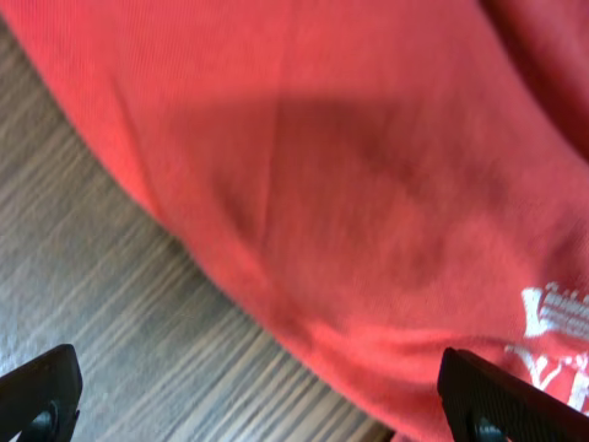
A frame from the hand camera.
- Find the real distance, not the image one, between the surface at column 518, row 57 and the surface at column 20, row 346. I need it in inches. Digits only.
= 7.3
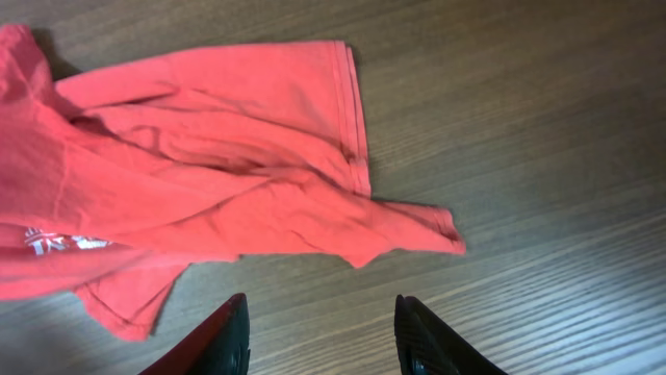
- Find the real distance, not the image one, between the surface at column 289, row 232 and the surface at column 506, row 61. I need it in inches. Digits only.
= 10.1
